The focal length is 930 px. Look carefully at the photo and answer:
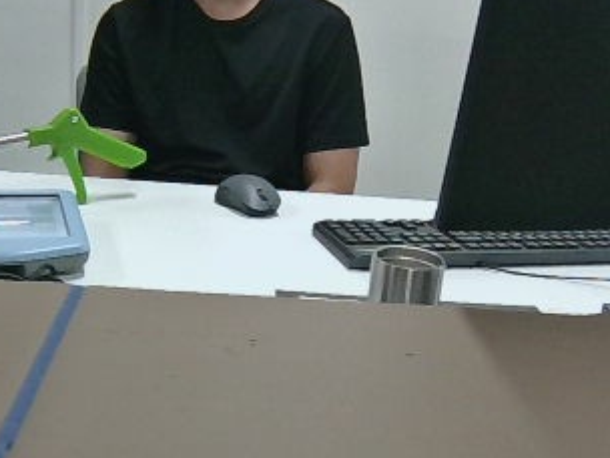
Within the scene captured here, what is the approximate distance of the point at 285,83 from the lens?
4.937ft

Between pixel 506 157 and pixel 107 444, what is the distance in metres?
0.417

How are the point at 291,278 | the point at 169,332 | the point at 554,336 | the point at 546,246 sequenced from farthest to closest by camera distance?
the point at 546,246 > the point at 291,278 > the point at 554,336 > the point at 169,332

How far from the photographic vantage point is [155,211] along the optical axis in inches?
46.76

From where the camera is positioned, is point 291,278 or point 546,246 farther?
point 546,246

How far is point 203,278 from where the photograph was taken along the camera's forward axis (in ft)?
3.188

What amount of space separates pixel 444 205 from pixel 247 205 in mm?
513

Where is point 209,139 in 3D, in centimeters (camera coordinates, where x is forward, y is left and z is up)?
(151.7, 15.5, 14.4)

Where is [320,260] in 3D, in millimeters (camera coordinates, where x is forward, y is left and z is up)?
(1064, -17, -36)

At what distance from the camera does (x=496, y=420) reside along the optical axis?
515mm

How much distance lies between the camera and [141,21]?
1.548 m

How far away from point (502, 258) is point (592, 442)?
2.048 feet

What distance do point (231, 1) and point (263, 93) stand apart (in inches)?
6.37

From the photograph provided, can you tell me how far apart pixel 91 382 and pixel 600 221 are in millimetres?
483

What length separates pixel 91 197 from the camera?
1.221 meters

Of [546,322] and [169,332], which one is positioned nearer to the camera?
[169,332]

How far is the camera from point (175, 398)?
1.659 ft

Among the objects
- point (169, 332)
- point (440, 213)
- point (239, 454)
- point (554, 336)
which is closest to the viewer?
point (239, 454)

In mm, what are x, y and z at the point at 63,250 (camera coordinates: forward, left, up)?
(931, 243, -21)

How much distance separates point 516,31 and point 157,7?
3.185ft

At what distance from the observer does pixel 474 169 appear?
73.0cm

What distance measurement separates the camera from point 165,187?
1298mm

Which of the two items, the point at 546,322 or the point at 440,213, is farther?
the point at 440,213
